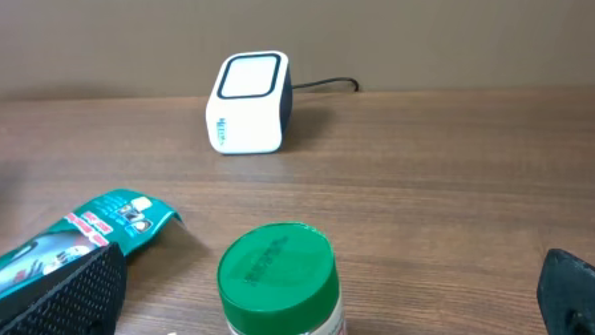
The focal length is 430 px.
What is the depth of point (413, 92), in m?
0.621
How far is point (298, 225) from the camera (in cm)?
26.2
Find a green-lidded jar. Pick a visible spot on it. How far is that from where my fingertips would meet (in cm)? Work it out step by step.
Where the fingertips would meet: pixel (331, 268), depth: about 9.5 cm
Green-lidded jar: pixel (278, 277), depth: about 22.6 cm
Ahead = object depth - fingertip depth = 22.6 - 9.5 = 13.1 cm
Right of the fingertips: about -2.8 cm
Down from the fingertips: about 5.3 cm
Distance = sqrt(ahead^2 + right^2 + down^2) = sqrt(13.1^2 + (-2.8)^2 + 5.3^2) = 14.4 cm
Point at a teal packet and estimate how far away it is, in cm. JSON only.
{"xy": [121, 218], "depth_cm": 37.0}
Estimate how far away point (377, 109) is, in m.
0.585
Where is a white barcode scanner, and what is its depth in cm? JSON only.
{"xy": [249, 107], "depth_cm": 49.7}
